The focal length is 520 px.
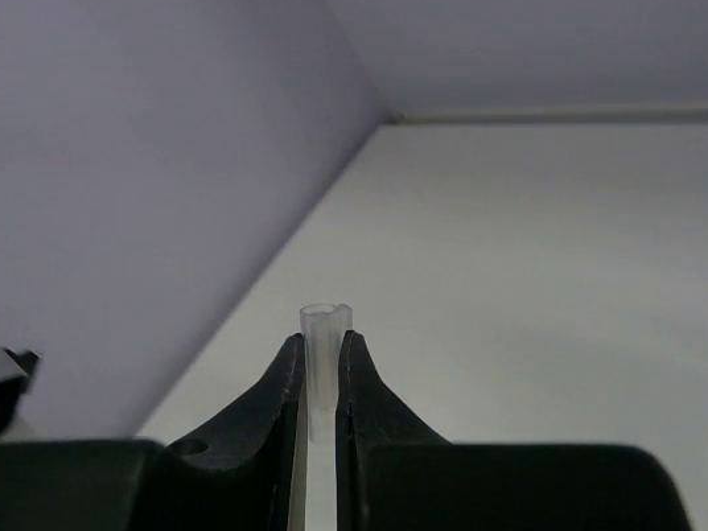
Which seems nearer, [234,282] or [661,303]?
[661,303]

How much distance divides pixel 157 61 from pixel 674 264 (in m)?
0.60

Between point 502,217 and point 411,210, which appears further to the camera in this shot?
point 411,210

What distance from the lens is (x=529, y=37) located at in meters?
0.60

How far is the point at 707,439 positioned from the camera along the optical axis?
1.118ft

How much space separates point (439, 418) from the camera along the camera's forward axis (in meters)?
0.46

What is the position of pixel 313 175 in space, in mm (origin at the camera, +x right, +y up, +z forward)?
(-63, 141, 818)

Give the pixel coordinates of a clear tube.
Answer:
[325, 324]

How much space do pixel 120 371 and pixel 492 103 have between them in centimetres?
60.9

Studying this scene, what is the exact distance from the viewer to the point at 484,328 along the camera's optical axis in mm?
494

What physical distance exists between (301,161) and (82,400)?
1.475ft

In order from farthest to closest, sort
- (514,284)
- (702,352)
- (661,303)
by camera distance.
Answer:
(514,284) → (661,303) → (702,352)

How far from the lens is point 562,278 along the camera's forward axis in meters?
0.48

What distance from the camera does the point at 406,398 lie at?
0.49 m

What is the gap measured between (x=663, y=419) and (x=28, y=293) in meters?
0.64

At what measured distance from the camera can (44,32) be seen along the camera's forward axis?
0.56m

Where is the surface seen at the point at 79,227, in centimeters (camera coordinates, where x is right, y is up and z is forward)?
(-32.5, 4.5, 61.2)

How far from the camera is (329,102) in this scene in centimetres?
81.5
